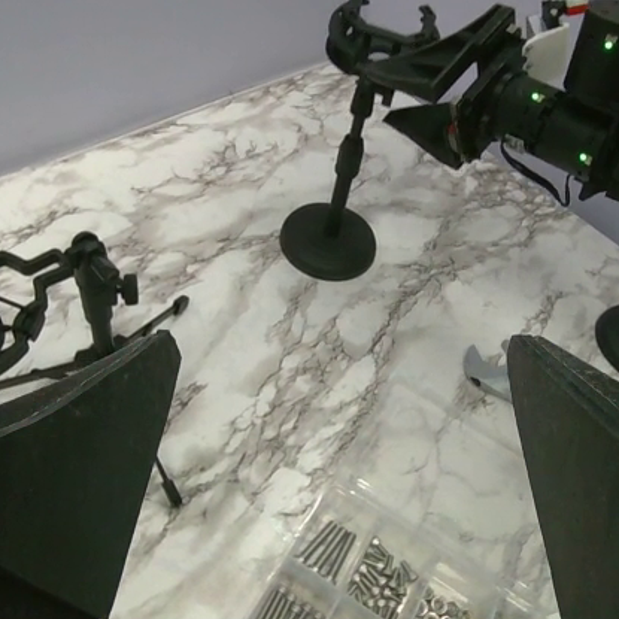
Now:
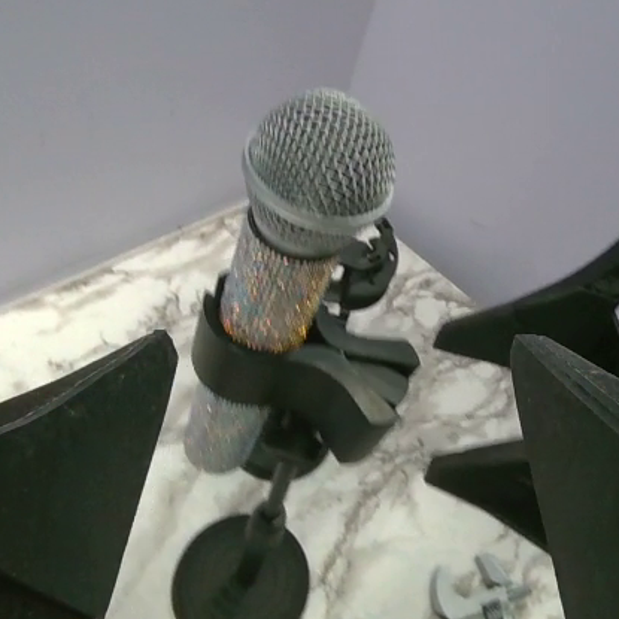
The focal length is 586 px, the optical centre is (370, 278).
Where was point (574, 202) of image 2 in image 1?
hidden
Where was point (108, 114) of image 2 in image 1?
out of view
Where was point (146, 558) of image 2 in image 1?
[226, 326]
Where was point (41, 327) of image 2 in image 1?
[121, 162]
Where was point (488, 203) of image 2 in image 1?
hidden
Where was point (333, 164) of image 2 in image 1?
out of view
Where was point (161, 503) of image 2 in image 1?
[234, 289]
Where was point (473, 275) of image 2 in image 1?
hidden
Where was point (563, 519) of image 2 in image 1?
on the gripper
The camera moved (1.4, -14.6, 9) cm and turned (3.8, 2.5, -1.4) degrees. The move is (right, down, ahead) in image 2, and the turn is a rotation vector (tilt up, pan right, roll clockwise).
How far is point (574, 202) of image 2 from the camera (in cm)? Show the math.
Match in image 1: hidden, so can't triangulate
Depth by eye: about 69.1 cm
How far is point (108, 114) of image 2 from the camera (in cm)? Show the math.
Match in image 1: out of view, so can't triangulate
Depth by eye: about 54.5 cm
